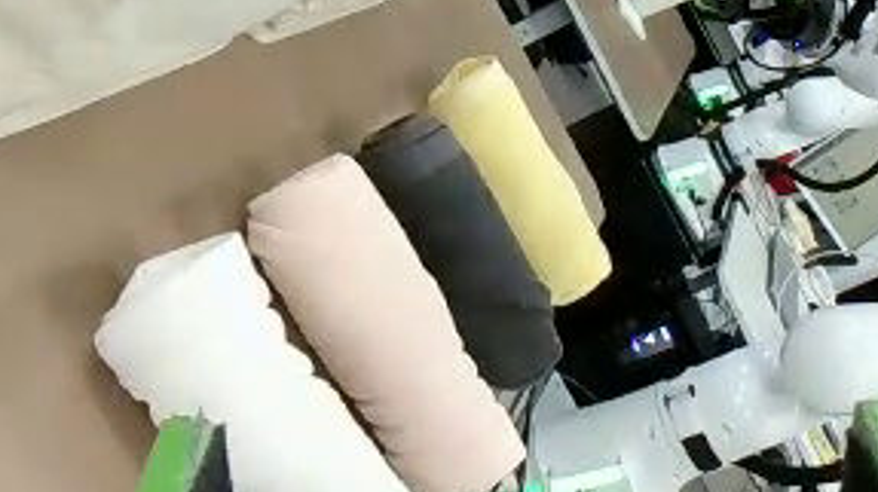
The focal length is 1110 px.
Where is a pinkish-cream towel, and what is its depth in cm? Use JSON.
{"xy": [365, 304], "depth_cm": 59.6}
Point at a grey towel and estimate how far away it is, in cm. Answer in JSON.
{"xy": [414, 160], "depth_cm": 72.8}
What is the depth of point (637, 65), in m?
2.31
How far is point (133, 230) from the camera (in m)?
0.53
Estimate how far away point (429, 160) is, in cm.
73.3
